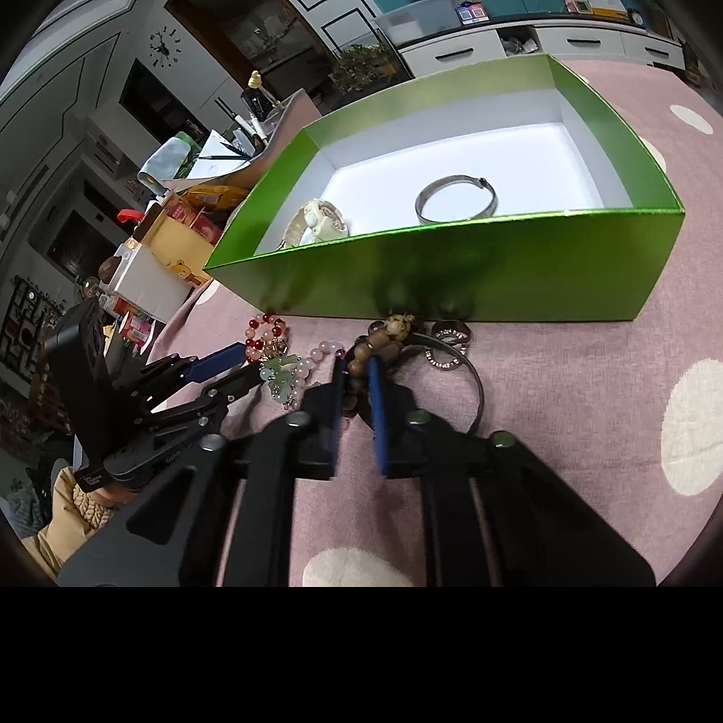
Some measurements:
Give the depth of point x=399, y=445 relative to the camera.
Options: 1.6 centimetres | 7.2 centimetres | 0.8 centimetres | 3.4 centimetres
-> 7.2 centimetres
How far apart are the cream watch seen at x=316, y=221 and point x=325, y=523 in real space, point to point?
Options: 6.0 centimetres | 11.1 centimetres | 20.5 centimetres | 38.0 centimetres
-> 20.5 centimetres
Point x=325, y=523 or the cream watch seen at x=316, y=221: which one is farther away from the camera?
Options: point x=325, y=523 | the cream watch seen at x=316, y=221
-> the cream watch seen at x=316, y=221
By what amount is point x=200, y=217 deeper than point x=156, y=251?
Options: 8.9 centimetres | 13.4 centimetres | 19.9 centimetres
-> 8.9 centimetres
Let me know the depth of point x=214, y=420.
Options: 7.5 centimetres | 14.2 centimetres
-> 14.2 centimetres
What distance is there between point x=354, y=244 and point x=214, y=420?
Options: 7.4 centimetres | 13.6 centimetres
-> 13.6 centimetres
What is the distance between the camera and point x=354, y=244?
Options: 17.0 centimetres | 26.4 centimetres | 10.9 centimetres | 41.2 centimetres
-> 10.9 centimetres
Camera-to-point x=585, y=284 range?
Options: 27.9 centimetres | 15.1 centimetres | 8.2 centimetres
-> 8.2 centimetres
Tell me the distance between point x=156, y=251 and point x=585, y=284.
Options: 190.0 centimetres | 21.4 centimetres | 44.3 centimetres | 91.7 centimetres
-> 44.3 centimetres
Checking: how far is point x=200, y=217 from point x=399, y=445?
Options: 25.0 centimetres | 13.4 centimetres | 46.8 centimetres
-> 46.8 centimetres
